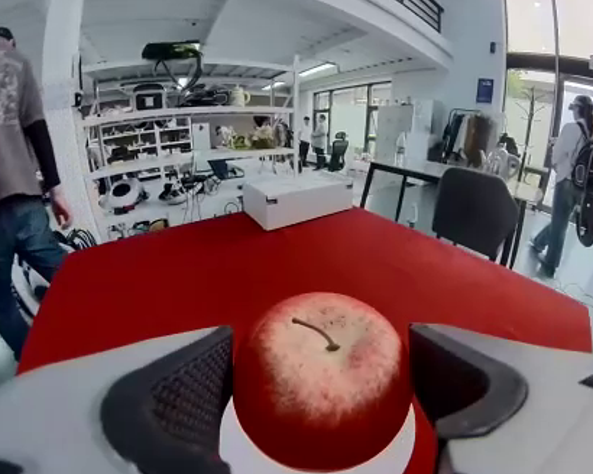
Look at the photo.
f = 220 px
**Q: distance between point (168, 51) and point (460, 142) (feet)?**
13.6

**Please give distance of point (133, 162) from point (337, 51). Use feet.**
13.3

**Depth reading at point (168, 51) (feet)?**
4.1

